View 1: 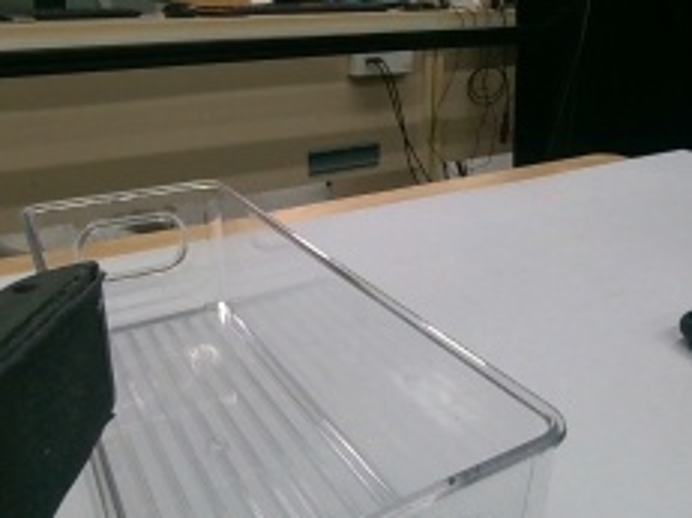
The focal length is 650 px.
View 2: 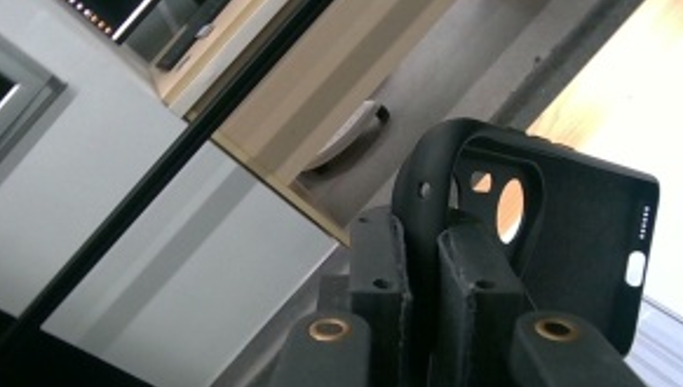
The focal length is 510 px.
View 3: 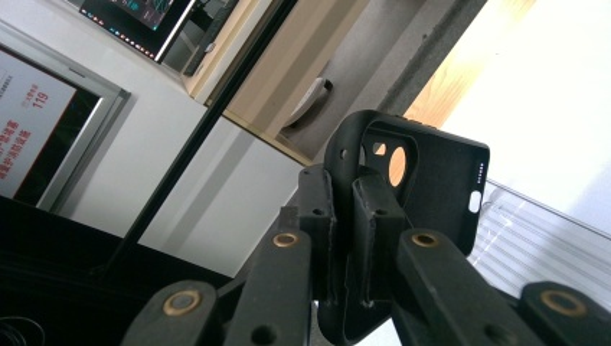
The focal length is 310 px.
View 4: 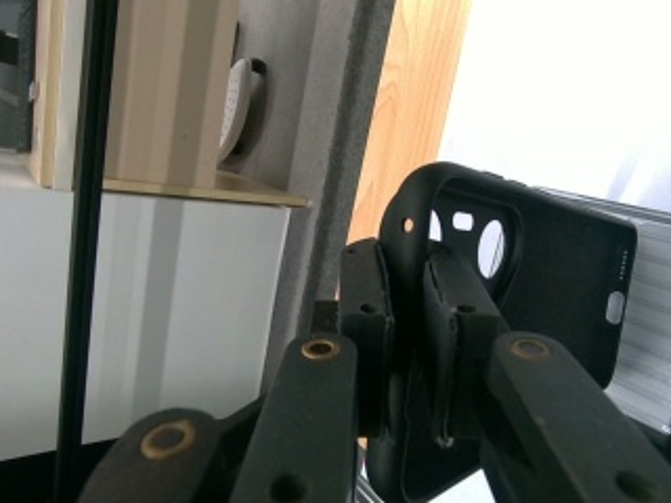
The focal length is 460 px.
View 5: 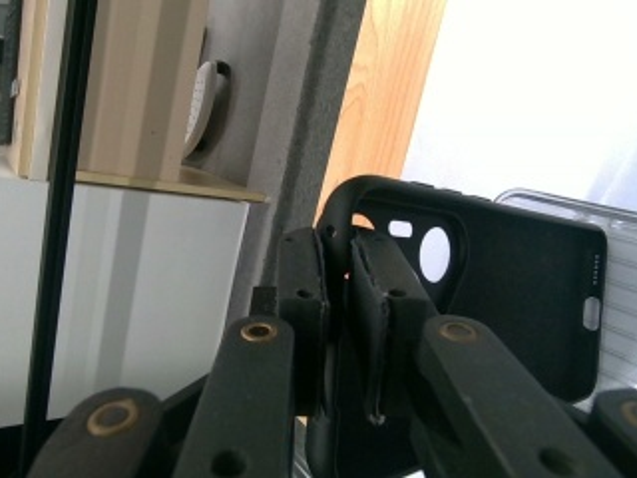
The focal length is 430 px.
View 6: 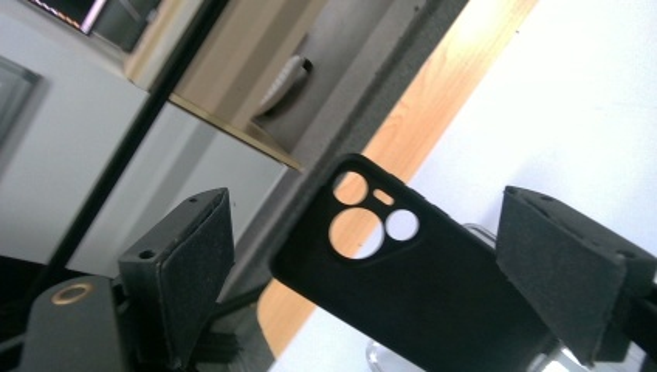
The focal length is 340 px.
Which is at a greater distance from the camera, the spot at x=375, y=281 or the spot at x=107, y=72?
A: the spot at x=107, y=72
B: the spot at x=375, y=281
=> A: the spot at x=107, y=72
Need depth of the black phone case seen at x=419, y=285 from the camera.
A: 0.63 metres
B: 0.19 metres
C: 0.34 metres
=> B: 0.19 metres
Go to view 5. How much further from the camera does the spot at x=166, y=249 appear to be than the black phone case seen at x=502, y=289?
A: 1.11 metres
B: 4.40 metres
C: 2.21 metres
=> A: 1.11 metres
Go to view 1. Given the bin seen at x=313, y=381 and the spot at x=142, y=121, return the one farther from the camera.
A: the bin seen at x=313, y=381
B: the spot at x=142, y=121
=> B: the spot at x=142, y=121
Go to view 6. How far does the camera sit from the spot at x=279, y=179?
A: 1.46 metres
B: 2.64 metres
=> A: 1.46 metres
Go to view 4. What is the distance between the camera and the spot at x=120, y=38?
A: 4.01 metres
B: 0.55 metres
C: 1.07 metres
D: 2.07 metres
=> C: 1.07 metres
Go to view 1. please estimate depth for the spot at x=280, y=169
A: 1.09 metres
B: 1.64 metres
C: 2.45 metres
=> B: 1.64 metres
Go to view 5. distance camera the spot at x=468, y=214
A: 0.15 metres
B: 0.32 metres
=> A: 0.15 metres
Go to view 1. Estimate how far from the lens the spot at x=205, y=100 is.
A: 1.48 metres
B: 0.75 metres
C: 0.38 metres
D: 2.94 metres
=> A: 1.48 metres
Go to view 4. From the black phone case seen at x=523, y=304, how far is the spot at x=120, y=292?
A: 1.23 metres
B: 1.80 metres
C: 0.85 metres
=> A: 1.23 metres
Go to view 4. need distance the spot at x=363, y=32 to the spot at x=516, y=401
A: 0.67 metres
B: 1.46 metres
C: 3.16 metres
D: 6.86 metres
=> B: 1.46 metres
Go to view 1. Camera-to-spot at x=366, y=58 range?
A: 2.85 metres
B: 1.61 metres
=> B: 1.61 metres
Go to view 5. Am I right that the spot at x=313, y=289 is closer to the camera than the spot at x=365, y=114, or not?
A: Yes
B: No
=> A: Yes
